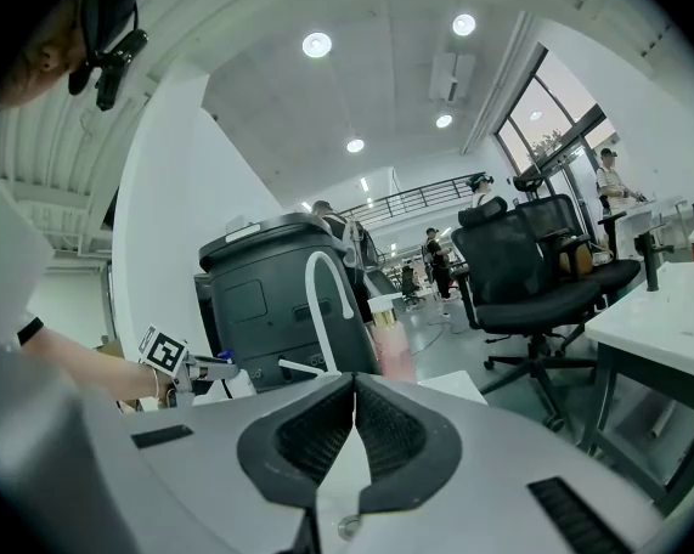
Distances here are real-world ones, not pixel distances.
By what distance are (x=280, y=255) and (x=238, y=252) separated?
0.157 m

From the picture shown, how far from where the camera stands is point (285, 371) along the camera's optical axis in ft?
1.834

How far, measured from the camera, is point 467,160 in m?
5.255

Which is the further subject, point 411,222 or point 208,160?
point 411,222

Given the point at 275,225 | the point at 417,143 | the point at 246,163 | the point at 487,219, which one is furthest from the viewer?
the point at 417,143

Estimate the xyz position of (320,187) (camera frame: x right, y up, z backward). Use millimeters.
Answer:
(-1025, 3378, -6534)

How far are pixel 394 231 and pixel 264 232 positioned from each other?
5826 millimetres

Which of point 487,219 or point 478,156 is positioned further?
point 478,156

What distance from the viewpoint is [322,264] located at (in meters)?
0.620

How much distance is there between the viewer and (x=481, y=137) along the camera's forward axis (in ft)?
15.014

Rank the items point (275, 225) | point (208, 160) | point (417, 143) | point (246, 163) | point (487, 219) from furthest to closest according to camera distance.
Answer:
point (417, 143), point (246, 163), point (208, 160), point (487, 219), point (275, 225)

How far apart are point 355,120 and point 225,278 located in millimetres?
5983

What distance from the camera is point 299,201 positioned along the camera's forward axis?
22.073 ft

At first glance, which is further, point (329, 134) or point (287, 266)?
point (329, 134)

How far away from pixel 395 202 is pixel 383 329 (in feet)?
21.659

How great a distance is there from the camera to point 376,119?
4.436 meters

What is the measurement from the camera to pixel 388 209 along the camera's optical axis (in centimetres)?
605.2

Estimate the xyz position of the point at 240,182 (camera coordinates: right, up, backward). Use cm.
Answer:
(-154.2, 135.7, -228.6)

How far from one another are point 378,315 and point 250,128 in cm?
601.7

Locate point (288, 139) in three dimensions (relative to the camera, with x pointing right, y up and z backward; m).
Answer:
(-1.745, 4.065, -4.587)

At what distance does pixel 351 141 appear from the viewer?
4827mm

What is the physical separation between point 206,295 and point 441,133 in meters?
7.526

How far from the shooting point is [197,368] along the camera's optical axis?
0.885 ft
